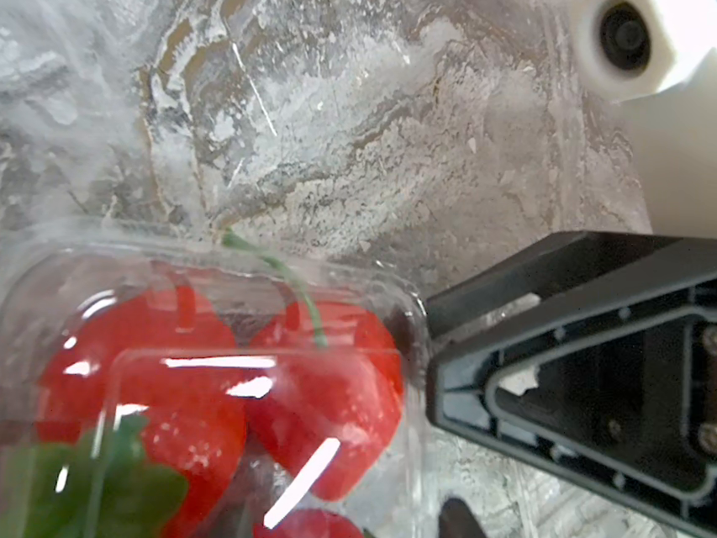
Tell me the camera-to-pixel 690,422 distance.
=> about 13.7 centimetres
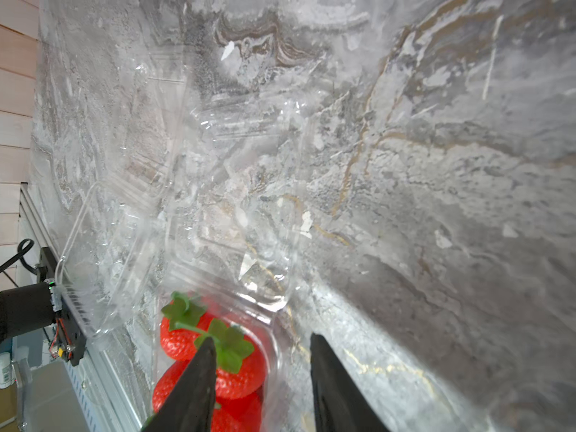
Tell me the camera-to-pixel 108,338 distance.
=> about 27.0 centimetres
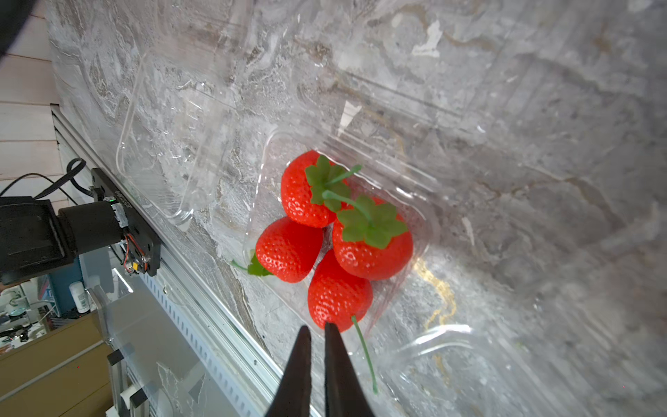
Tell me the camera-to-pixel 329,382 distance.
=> about 6.6 centimetres
